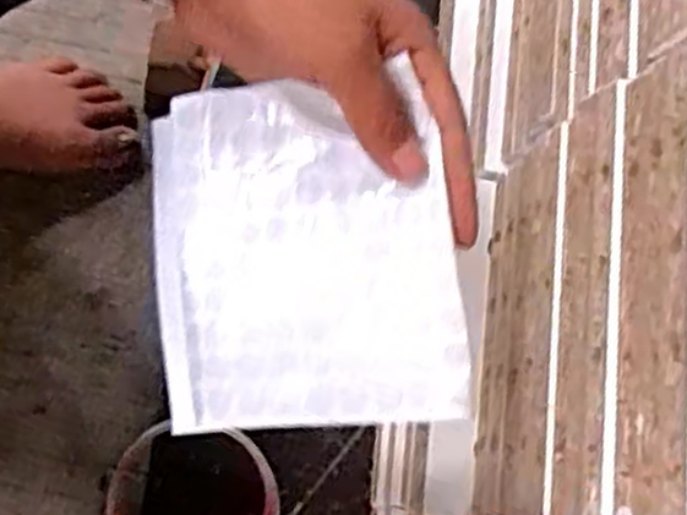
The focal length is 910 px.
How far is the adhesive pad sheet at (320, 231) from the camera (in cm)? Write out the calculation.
Opposite edges: (398, 53), (398, 423)
True span ~ 13.4 cm
Span in the image = 423 - 53 = 370 px
Distance = focal length * true span / span in the image = 910 * 13.4 / 370 = 33.0 cm
